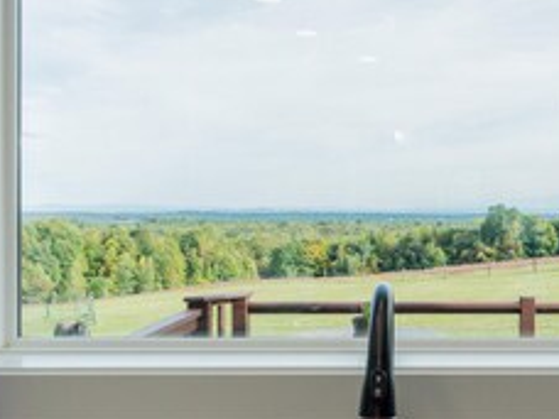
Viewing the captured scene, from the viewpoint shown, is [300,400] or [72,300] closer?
[300,400]

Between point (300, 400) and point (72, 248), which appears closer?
point (300, 400)

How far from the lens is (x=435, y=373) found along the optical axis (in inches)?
52.7

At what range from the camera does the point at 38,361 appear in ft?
5.13

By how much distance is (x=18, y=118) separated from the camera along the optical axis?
1.69 m

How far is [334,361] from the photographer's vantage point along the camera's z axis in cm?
149

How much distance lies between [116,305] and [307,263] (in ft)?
1.35

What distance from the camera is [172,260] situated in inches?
65.0

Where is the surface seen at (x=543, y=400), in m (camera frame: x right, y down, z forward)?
(0.48, 0.35, 1.29)

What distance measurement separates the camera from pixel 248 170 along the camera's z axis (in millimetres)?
1604

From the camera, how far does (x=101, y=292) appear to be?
168cm

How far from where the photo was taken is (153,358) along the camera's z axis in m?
1.57

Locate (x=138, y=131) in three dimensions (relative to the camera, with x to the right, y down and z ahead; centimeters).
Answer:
(-28, -17, 164)

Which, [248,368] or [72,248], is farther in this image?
[72,248]

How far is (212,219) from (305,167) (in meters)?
0.23

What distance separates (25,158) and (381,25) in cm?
79

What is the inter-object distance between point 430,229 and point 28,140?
0.86 metres

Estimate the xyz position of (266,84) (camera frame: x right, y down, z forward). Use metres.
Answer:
(-0.02, -0.26, 1.59)

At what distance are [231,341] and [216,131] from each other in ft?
1.45

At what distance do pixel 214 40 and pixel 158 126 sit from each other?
0.22 metres

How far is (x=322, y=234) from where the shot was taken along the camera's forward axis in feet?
5.21
